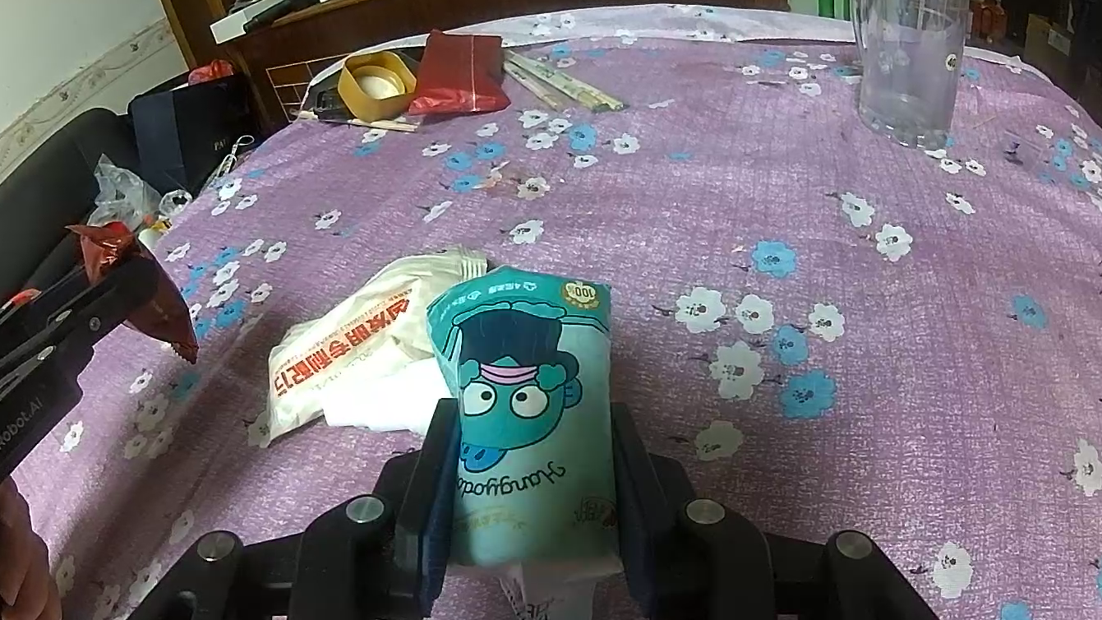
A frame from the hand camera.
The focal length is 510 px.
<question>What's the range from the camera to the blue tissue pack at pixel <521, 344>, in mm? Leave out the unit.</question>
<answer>113</answer>
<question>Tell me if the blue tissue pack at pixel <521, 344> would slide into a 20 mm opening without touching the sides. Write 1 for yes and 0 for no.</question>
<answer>0</answer>
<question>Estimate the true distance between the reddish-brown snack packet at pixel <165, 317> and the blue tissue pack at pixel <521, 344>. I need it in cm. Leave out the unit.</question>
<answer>16.8</answer>
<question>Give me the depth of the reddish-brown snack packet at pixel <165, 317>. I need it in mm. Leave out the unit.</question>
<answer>177</answer>
